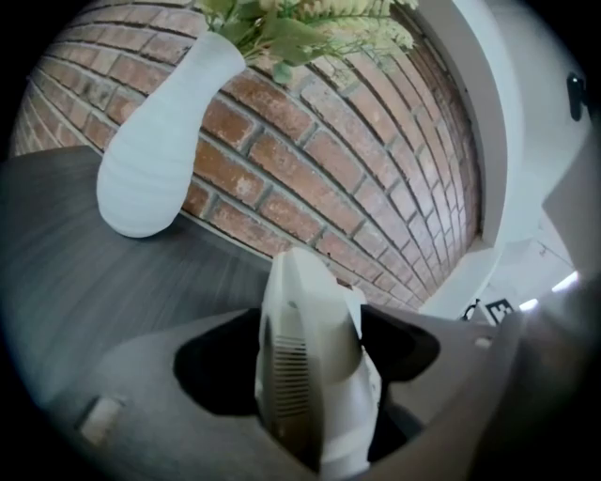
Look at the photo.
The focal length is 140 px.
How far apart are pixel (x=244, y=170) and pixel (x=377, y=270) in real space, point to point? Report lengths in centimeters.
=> Around 39.6 centimeters, point to point.
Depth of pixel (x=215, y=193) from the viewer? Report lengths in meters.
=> About 0.193 meters.
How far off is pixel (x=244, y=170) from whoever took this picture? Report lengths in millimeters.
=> Estimated at 191 millimeters.
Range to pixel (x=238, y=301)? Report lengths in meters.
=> 0.148 meters.
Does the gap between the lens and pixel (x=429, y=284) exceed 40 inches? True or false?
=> False
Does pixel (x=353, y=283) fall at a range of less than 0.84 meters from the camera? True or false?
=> True
